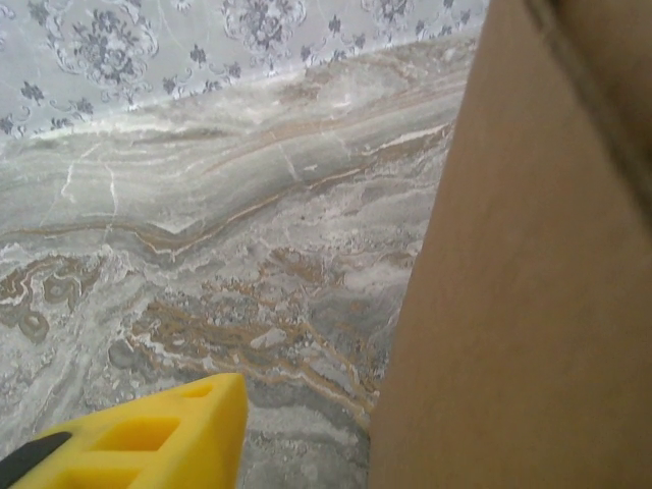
How long would a straight line from point (378, 102) to point (412, 211) be?
[A] 106 millimetres [B] 49 millimetres
Answer:
[A] 106 millimetres
How long would a straight line from point (38, 324) to point (405, 21) be?
[A] 766 millimetres [B] 360 millimetres
Answer:
[B] 360 millimetres
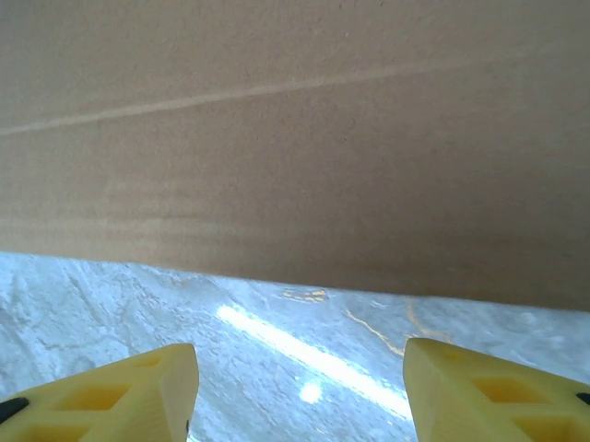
How long would a straight line from point (438, 138) to the box located at (295, 138) be?
[A] 38 millimetres [B] 13 millimetres [C] 67 millimetres [D] 22 millimetres
Answer:
[C] 67 millimetres
How long would a straight line from point (71, 274) to point (225, 318) be?
[A] 238 millimetres [B] 133 millimetres [C] 424 millimetres [D] 75 millimetres
Answer:
[B] 133 millimetres
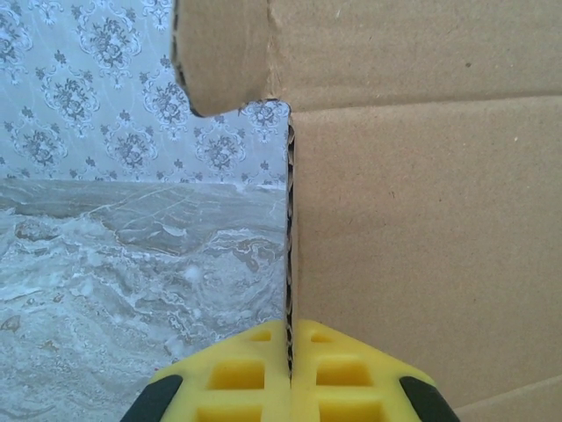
How long would a straight line from point (86, 103) to the cardboard located at (421, 220) be?
[A] 435 millimetres [B] 661 millimetres
Answer:
[A] 435 millimetres
How long would a straight line from point (74, 170) to point (401, 82) be?
[A] 489 millimetres [B] 749 millimetres [C] 320 millimetres [D] 1145 millimetres
Answer:
[A] 489 millimetres
